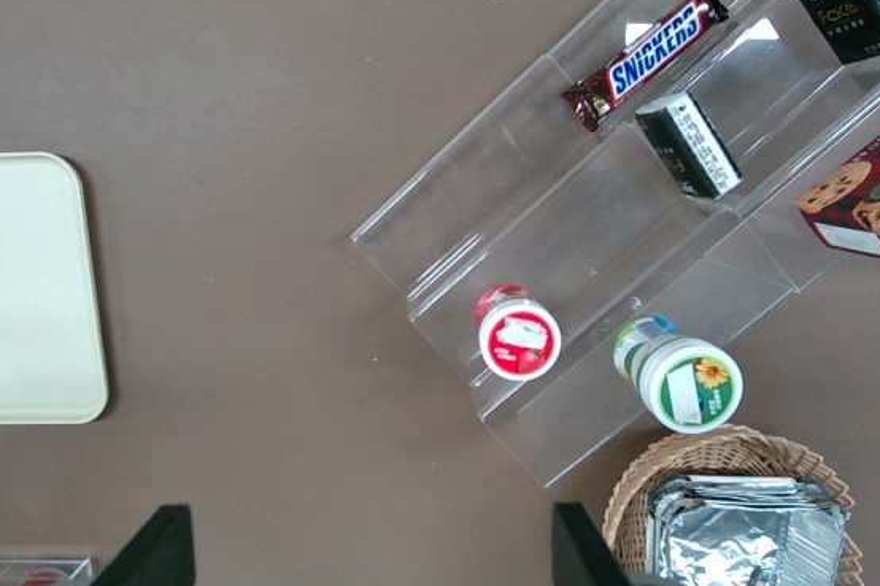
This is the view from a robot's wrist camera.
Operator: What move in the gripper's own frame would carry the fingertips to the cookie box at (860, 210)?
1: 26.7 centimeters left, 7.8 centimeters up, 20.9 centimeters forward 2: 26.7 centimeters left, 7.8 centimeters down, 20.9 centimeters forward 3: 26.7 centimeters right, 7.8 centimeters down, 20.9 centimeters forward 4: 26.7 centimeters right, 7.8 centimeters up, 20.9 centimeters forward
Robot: 4
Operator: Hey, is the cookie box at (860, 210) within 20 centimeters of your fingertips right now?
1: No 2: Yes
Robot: 1
